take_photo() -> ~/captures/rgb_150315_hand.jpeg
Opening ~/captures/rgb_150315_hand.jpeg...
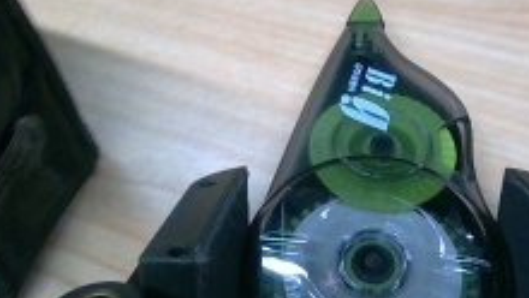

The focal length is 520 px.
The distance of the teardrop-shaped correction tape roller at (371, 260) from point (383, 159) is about 18 millimeters.
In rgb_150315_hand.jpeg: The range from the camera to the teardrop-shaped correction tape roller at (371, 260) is 80 millimeters.
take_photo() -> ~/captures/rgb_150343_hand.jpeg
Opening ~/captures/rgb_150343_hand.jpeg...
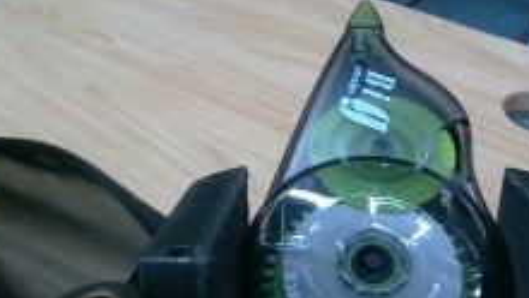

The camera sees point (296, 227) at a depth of 85 millimeters.
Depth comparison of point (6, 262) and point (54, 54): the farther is point (54, 54).
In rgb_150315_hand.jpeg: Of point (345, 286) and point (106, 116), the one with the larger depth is point (106, 116).
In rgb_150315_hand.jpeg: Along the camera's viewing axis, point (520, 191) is 84 millimeters out.
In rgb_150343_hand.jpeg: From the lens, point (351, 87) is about 99 millimeters away.
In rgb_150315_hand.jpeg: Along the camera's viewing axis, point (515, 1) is 151 millimeters out.
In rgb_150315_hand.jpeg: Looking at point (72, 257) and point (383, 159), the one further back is point (72, 257).
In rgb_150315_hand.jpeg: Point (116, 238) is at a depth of 123 millimeters.
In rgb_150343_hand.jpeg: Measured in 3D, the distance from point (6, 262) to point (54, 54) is 209 millimeters.
